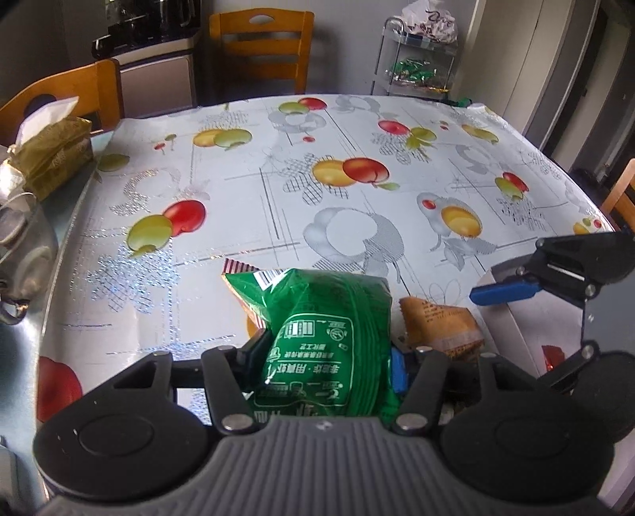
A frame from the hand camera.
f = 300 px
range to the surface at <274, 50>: 975mm
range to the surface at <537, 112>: 1655mm
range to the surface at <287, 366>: 107mm
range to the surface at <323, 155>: 377mm
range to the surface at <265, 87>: 1103mm
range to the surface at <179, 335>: 209mm
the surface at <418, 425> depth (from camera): 57mm
